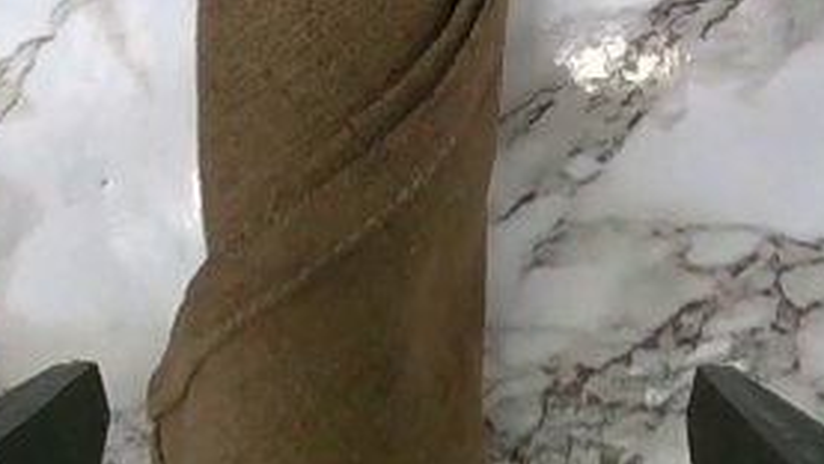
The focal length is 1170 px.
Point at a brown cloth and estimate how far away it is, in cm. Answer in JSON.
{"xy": [319, 379], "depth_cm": 19.1}
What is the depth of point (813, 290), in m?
0.218
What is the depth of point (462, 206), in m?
0.201
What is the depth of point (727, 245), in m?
0.220
